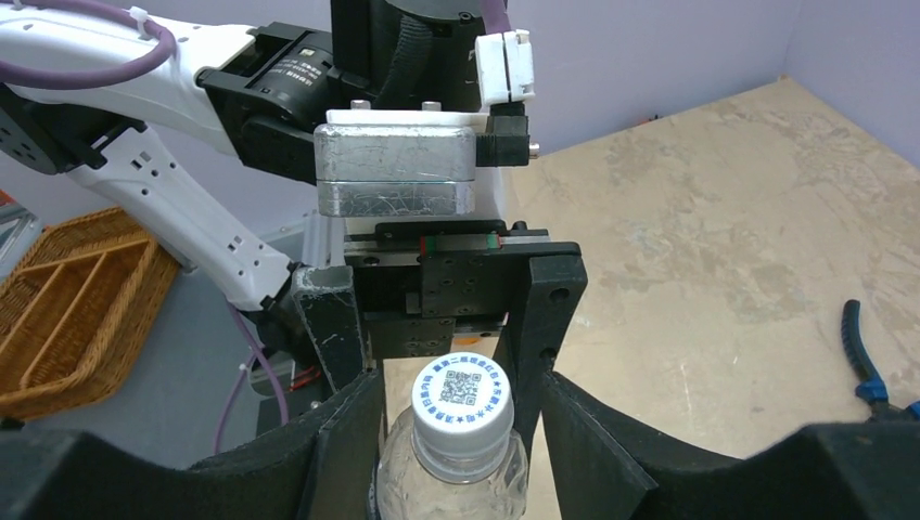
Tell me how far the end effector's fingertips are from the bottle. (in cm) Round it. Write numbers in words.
Three centimetres.
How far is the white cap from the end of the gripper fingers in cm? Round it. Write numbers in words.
One centimetre.
